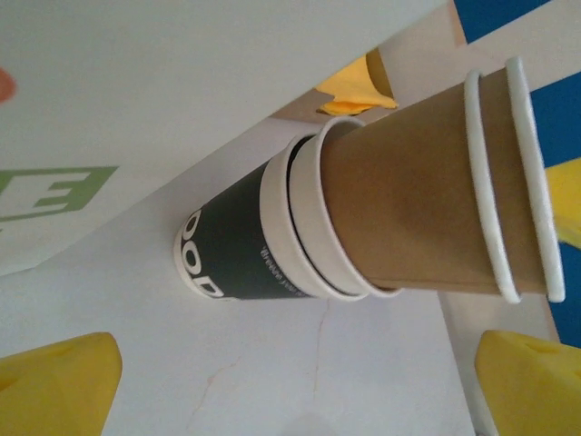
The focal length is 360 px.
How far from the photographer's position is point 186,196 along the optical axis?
24.5cm

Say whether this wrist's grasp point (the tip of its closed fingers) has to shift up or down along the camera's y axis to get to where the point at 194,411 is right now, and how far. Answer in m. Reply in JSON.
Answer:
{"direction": "down", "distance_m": 0.080}

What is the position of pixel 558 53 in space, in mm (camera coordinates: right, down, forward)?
(372, -228, 491)

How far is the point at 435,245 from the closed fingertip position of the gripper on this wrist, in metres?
0.06

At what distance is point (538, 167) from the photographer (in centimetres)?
9.4

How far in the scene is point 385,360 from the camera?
1.242 feet

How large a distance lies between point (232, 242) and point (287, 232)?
38mm

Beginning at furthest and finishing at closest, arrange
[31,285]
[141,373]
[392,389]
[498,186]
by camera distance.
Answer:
[392,389] → [141,373] → [31,285] → [498,186]

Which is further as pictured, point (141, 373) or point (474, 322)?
point (474, 322)

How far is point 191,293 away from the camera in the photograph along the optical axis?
0.23 m

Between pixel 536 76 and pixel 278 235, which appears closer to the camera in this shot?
pixel 278 235

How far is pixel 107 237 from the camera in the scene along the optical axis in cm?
19.8

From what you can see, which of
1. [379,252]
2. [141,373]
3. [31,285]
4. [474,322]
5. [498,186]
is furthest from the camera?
[474,322]

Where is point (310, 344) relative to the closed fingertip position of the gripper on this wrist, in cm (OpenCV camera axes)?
(1.5, 7.2, 20.5)

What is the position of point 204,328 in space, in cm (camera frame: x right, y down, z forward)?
(-5.6, 7.1, 22.9)

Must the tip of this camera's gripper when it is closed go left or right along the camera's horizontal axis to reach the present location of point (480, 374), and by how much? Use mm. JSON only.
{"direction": "right", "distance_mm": 48}

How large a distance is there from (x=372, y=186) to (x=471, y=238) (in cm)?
3.7

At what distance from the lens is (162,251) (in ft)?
0.73

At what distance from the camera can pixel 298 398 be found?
0.27m

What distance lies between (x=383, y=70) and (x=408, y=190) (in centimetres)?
37.8

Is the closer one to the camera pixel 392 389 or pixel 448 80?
pixel 392 389

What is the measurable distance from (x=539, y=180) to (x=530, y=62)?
1.793 feet

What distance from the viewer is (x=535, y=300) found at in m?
0.51

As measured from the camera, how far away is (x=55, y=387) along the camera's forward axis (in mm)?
71

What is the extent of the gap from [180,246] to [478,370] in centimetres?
17.5

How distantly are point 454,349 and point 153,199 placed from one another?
0.56 meters

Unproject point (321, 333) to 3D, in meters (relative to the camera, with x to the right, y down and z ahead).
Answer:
(0.027, 0.102, 0.313)
